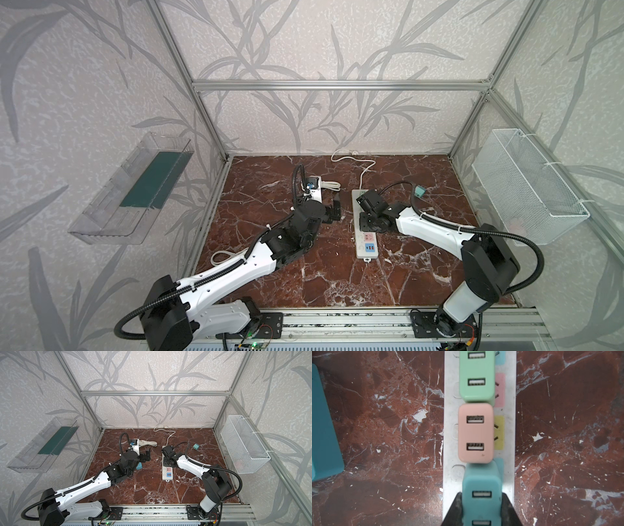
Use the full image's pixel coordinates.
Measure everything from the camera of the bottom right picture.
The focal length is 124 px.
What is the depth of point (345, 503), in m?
0.183
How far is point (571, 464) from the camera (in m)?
0.154
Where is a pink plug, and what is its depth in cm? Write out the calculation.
Location: (475, 433)
Edges: (476, 403), (476, 462)
Size in the image = 462 − 403 = 59 px
Actual size ≈ 3.9 cm
Depth = focal length × actual size / size in the image = 124 × 3.9 / 59 = 8.2 cm
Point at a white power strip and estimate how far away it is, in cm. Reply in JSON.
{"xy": [450, 412], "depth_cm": 13.6}
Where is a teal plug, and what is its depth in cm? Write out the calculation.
Location: (480, 480)
Edges: (461, 496), (501, 497)
Size in the image = √((501 − 461)² + (497 − 496)²) = 40 px
Actual size ≈ 2.6 cm
Depth = focal length × actual size / size in the image = 124 × 2.6 / 40 = 8.1 cm
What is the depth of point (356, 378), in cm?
18.0
